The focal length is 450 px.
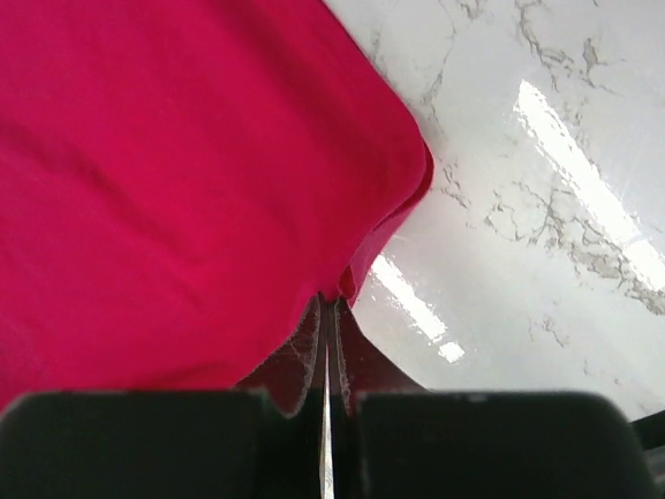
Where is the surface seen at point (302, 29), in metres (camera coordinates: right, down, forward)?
(-0.014, -0.105, 0.213)

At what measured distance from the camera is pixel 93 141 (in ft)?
0.889

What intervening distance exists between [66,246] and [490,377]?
0.287 meters

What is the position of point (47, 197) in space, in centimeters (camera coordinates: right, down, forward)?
(-18.8, -3.4, 29.5)

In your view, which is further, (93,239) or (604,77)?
(93,239)

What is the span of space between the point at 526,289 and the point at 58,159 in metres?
0.287

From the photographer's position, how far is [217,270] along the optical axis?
0.277 metres

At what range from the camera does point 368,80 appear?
214mm

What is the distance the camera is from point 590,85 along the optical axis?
0.191 m

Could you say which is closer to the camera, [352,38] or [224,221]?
[352,38]

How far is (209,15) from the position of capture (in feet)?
0.721

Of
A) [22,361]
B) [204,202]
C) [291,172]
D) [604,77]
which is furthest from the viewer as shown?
[22,361]

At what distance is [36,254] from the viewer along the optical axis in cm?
32.0

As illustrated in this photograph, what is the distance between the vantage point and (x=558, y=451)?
31mm

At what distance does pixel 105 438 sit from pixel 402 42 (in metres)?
0.211

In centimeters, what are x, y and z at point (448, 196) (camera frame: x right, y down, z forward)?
(5.8, -2.7, 22.5)

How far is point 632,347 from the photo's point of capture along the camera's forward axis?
0.738 ft

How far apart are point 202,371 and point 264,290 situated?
88 millimetres

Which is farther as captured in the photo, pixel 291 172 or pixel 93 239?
pixel 93 239

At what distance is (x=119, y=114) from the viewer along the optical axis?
26.1 centimetres

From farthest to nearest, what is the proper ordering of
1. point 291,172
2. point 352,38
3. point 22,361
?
point 22,361
point 291,172
point 352,38

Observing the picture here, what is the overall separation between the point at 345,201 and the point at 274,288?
0.237 feet

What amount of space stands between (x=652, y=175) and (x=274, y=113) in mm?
178
